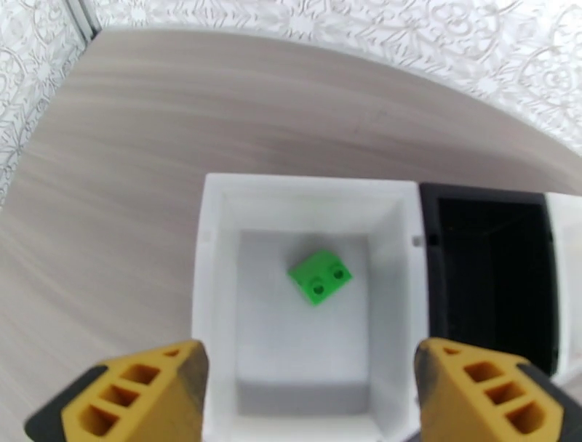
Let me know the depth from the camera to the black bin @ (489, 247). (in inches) Estimated at 9.4 inches.
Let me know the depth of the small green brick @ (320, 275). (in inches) Estimated at 7.7 inches.
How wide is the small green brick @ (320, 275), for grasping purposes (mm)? Close to 32 millimeters.
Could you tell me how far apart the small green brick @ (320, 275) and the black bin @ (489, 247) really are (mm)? It's about 164 millimeters.
